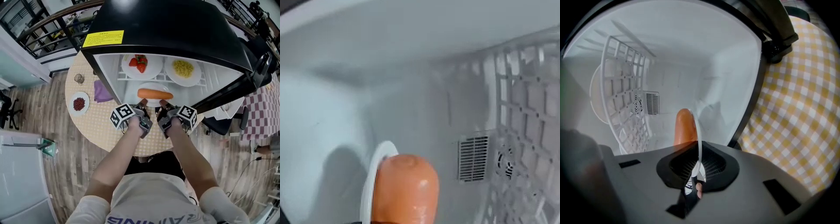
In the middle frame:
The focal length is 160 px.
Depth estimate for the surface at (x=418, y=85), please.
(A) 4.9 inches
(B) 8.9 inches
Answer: B
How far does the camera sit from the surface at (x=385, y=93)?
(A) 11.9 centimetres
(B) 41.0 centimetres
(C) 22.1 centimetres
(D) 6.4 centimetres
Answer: C
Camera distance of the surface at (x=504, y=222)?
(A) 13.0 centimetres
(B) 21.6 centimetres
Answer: B
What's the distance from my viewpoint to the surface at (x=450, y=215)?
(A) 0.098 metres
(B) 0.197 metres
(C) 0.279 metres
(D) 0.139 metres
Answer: C
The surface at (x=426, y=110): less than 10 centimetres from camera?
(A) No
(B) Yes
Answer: A
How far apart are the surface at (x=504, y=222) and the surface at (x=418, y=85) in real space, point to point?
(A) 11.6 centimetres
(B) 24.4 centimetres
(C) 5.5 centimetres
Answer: B
